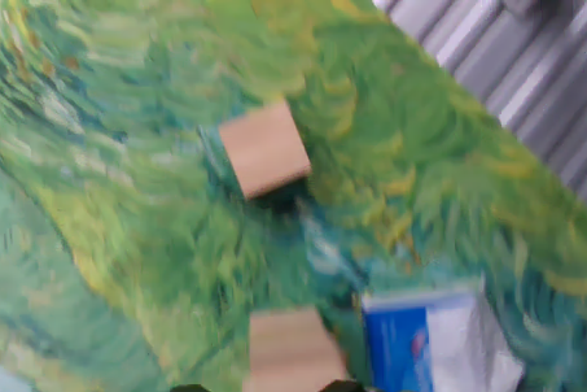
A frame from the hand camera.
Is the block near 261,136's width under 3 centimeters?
No.

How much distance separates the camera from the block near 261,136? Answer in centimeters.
About 47.5 centimeters from the camera.

